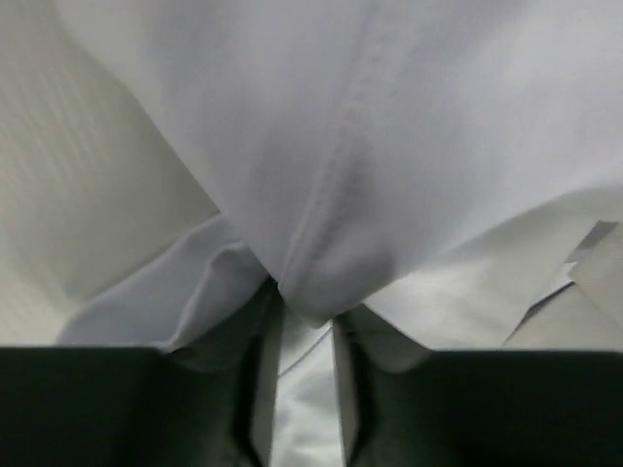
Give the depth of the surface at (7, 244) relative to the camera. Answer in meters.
The surface at (7, 244) sits about 0.102 meters away.
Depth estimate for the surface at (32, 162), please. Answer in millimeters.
Depth: 97 millimeters.
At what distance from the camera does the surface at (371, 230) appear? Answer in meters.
It's roughly 0.121 meters from the lens.
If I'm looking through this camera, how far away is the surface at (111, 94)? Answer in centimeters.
Maybe 9.9 centimeters.
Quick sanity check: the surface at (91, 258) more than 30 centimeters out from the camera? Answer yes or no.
no
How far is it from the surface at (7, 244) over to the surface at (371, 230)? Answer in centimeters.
Looks like 10.4 centimeters.
